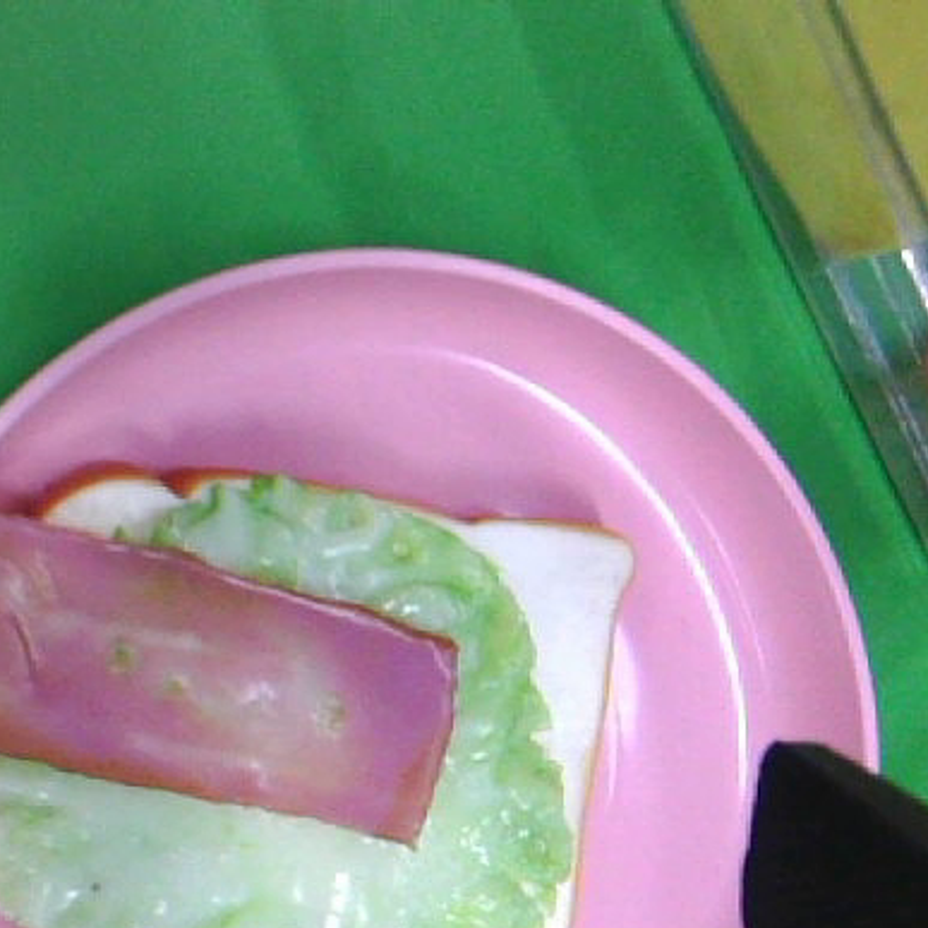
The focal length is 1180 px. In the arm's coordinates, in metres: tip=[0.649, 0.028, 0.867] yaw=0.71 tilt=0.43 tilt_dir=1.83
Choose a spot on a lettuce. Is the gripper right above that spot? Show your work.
Lettuce: pixel (298, 922)
Where the gripper would land: (171, 701)
Gap right in the picture ~ 0.027 m
Gap up in the picture ~ -0.044 m
Picture right, in the arm's axes = (cos(yaw), sin(yaw)) = (cos(0.71), sin(0.71)) = (0.758, 0.652)
Picture up, in the arm's axes = (-sin(yaw), cos(yaw)) = (-0.652, 0.758)
Move = gap right * picture right + gap up * picture up = 0.027 * (0.758, 0.652) + (-0.044) * (-0.652, 0.758) = (0.049, -0.016) m
Target = tip + move = (0.649, 0.028) + (0.049, -0.016) = (0.698, 0.012) m
Distance to move = sqrt(0.049**2 + (-0.016)**2) = 0.052 m
Lined up (within 0.02 m)? 0.052 >= 0.02, so no
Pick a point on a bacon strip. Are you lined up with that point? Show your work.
Bacon strip: pixel (118, 660)
Where the gripper would land: (171, 701)
Gap right in the picture ~ -0.010 m
Gap up in the picture ~ 0.008 m
Picture right, in the arm's axes = (cos(yaw), sin(yaw)) = (cos(0.71), sin(0.71)) = (0.758, 0.652)
Picture up, in the arm's axes = (-sin(yaw), cos(yaw)) = (-0.652, 0.758)
Move = gap right * picture right + gap up * picture up = -0.010 * (0.758, 0.652) + 0.008 * (-0.652, 0.758) = (-0.013, 0.000) m
Target = tip + move = (0.649, 0.028) + (-0.013, 0.000) = (0.636, 0.028) m
Distance to move = sqrt((-0.013)**2 + 0.000**2) = 0.013 m
Lined up (within 0.02 m)? 0.013 < 0.02, so yes
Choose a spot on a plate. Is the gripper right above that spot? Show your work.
Plate: pixel (706, 504)
Where the gripper would land: (171, 701)
Gap right in the picture ~ 0.118 m
Gap up in the picture ~ 0.041 m
Picture right, in the arm's axes = (cos(yaw), sin(yaw)) = (cos(0.71), sin(0.71)) = (0.758, 0.652)
Picture up, in the arm's axes = (-sin(yaw), cos(yaw)) = (-0.652, 0.758)
Move = gap right * picture right + gap up * picture up = 0.118 * (0.758, 0.652) + 0.041 * (-0.652, 0.758) = (0.063, 0.108) m
Target = tip + move = (0.649, 0.028) + (0.063, 0.108) = (0.712, 0.136) m
Distance to move = sqrt(0.063**2 + 0.108**2) = 0.125 m
Lined up (within 0.02 m)? 0.125 >= 0.02, so no
